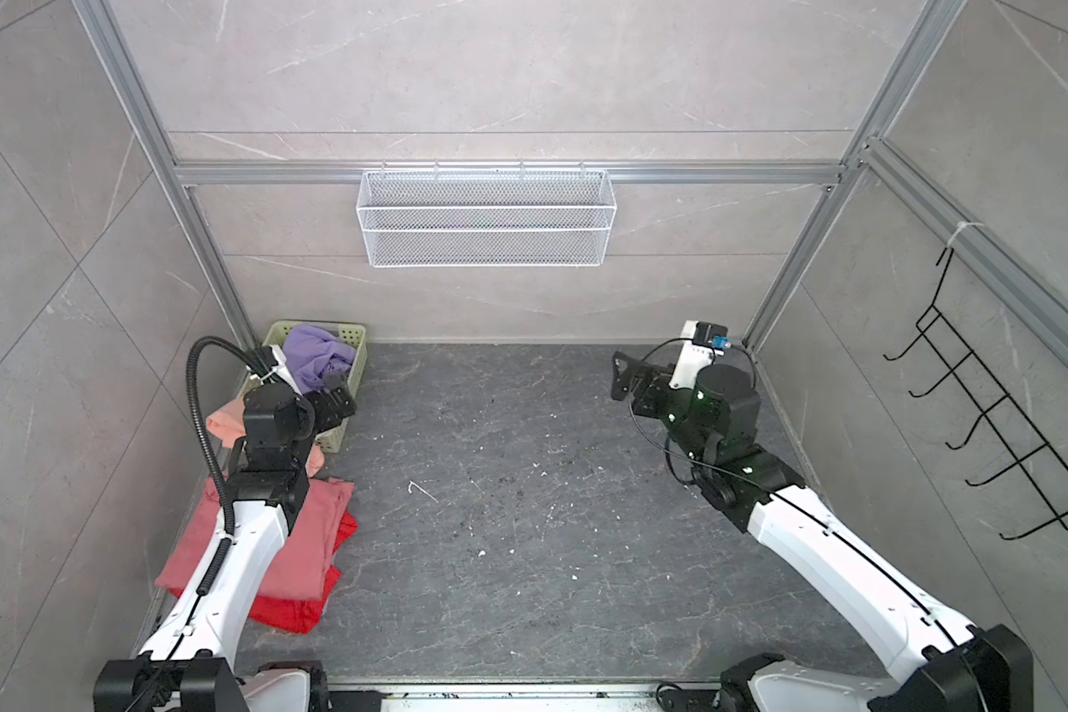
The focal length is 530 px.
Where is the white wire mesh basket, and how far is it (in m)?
(409, 224), 0.953 m
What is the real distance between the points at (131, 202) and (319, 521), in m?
0.599
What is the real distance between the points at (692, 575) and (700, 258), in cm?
62.6
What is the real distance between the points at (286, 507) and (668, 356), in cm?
92.2
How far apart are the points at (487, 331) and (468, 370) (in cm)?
11.2
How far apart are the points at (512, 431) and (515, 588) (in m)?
0.316
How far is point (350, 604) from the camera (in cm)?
85.9
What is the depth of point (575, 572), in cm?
89.6
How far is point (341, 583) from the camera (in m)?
0.881
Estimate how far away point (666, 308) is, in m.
1.195
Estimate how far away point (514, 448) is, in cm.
105.1
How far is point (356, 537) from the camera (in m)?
0.927
